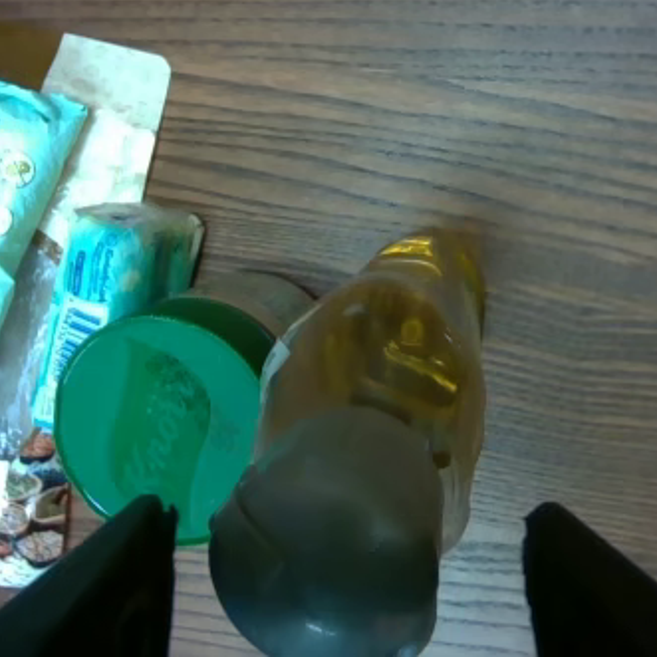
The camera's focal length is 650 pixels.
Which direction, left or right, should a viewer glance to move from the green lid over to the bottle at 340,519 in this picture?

Right

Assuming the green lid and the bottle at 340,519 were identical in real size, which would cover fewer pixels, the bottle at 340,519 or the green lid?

The green lid

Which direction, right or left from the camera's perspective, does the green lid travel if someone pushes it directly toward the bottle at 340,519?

Right

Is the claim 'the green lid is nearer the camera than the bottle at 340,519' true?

No

